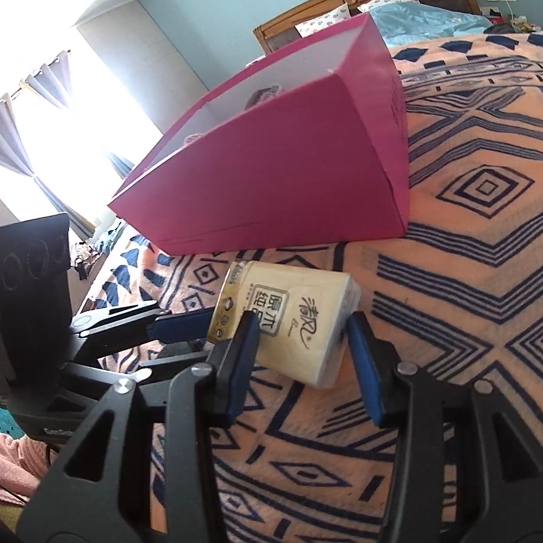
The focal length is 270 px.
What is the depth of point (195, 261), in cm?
26.9
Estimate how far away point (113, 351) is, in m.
0.14
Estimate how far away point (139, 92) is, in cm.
181.6
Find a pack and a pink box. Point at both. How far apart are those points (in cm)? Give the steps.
Pack: at (286, 314), depth ≈ 12.2 cm
Pink box: at (290, 175), depth ≈ 13.8 cm
Difference in the image plane ≈ 7.0 cm
Depth difference = 13.8 − 12.2 = 1.6 cm
Distance = √(difference in the image plane² + depth difference²) = √(7.0² + 1.6²) = 7.2 cm
